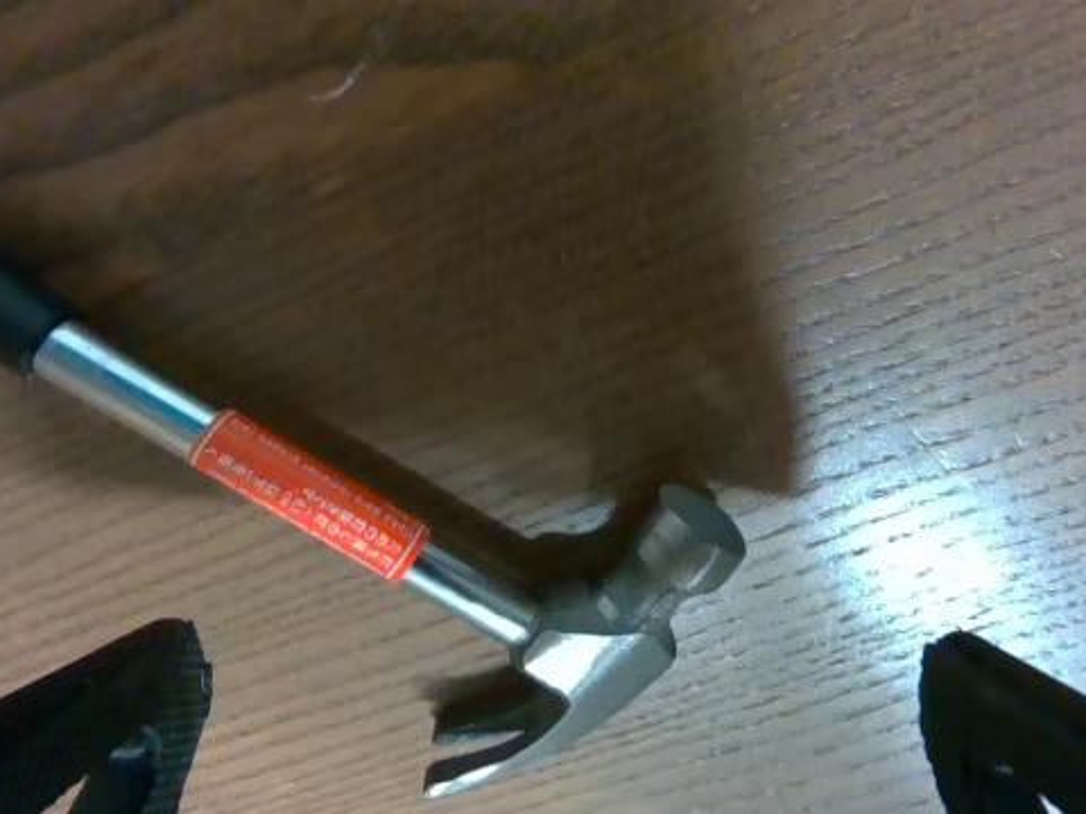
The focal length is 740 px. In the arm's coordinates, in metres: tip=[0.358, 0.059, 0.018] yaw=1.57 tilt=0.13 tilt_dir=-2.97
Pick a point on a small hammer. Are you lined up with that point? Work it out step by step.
Small hammer: at (589, 641)
Where the gripper would land: (564, 591)
Gap right in the image: about 0.004 m
Gap up in the image: about -0.006 m
Image right, in the arm's axes = (cos(yaw), sin(yaw)) = (cos(1.57), sin(1.57)) = (0.001, 1.000)
Image up, in the arm's axes = (-sin(yaw), cos(yaw)) = (-1.000, 0.001)
Move = gap right * image right + gap up * image up = 0.004 * (0.001, 1.000) + (-0.006) * (-1.000, 0.001) = (0.006, 0.004) m
Target = tip + move = (0.358, 0.059) + (0.006, 0.004) = (0.364, 0.063) m
Length of the move = sqrt(0.006^2 + 0.004^2) = 0.007 m
Lined up (within 0.02 m)? 0.007 < 0.02, so yes
